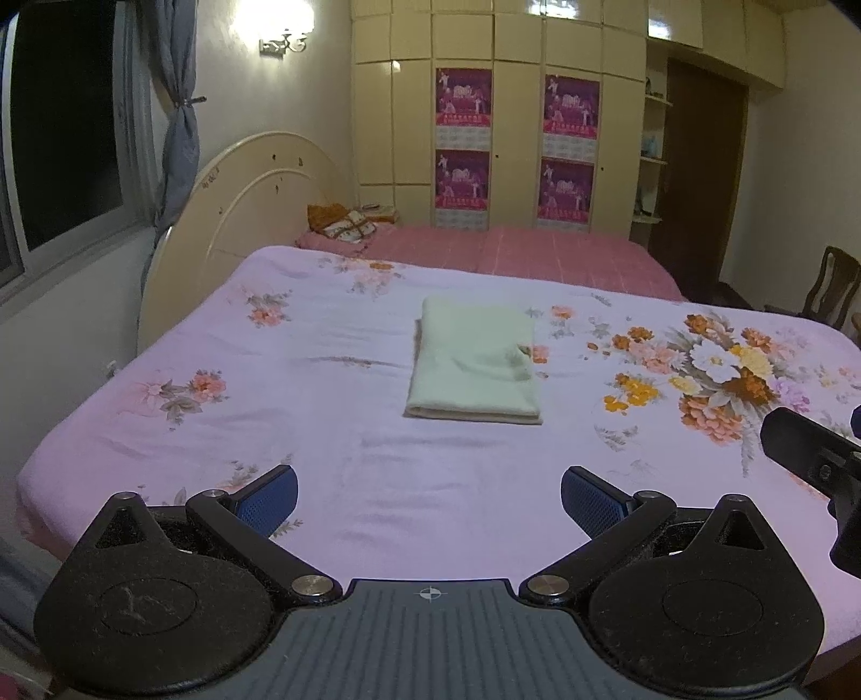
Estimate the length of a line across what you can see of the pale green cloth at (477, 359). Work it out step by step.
Real span ≈ 18.1 cm
Edges: (415, 356), (532, 363)
Span in the image = sqrt((532 - 415)^2 + (363 - 356)^2) = 117 px
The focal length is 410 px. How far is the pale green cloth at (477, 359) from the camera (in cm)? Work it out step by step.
Depth = focal length * real span / span in the image = 410 * 18.1 / 117 = 63.4 cm
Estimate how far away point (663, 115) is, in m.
2.40
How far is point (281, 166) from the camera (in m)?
1.68
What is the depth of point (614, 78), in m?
2.03
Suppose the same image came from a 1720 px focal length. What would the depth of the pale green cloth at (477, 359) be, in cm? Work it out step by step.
Depth = focal length * real span / span in the image = 1720 * 18.1 / 117 = 266.1 cm
